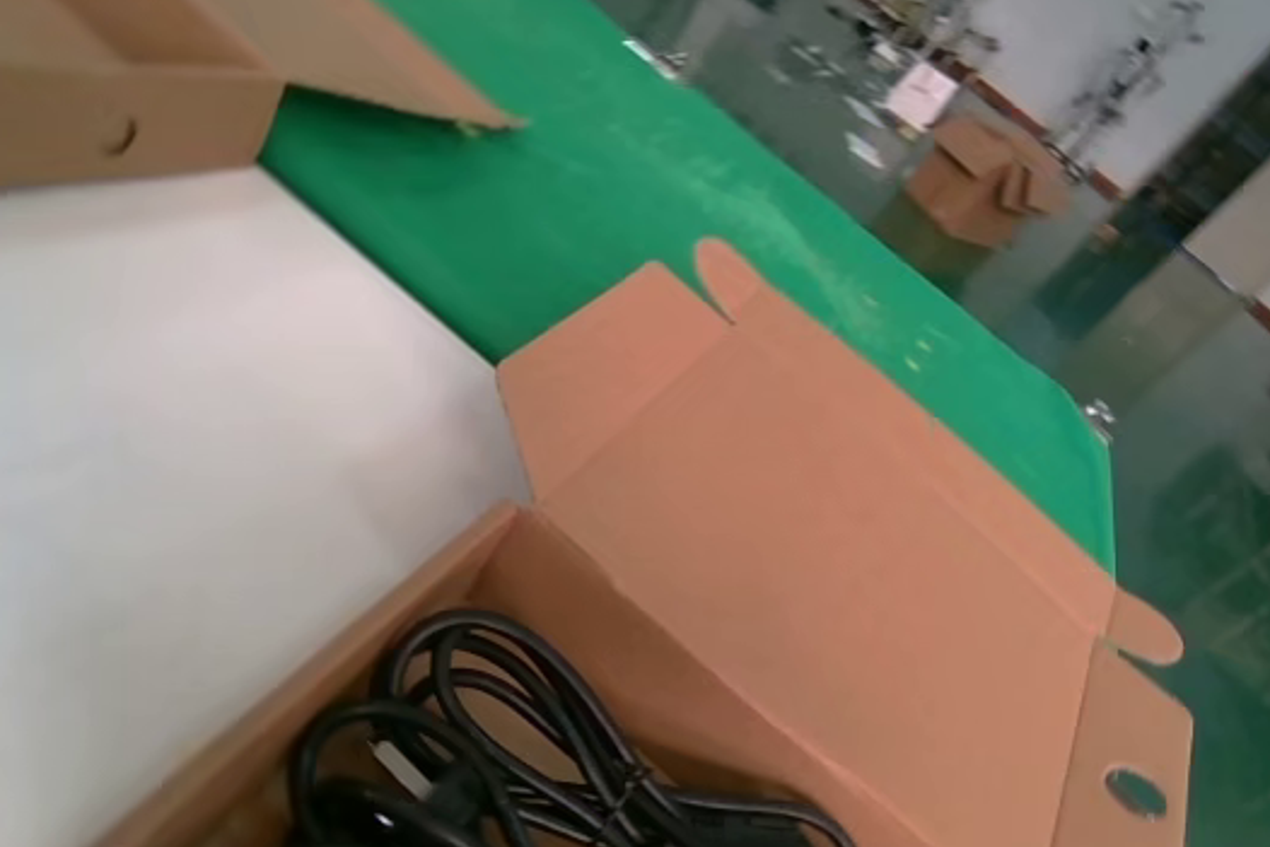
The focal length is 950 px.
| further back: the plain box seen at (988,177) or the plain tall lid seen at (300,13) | the plain box |
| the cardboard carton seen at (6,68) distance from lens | 331 mm |
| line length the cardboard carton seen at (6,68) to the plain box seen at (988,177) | 3482 mm |
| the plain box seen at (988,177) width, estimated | 437 mm |
